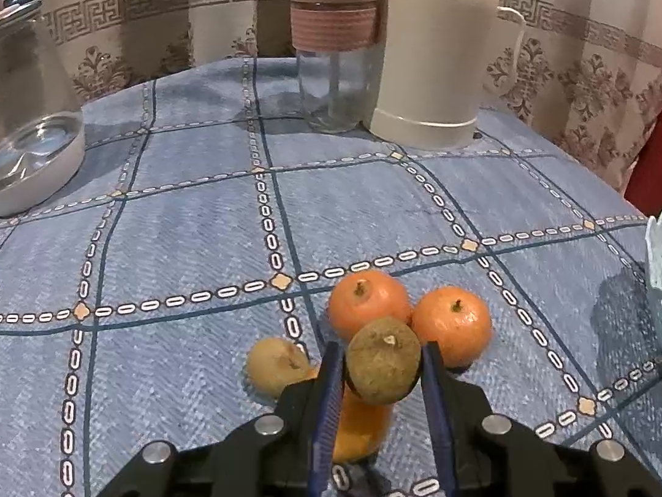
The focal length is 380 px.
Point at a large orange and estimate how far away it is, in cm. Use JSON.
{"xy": [452, 318], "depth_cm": 16.6}
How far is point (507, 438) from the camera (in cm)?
7.2
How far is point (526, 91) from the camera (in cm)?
57.2
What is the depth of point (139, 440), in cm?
12.8
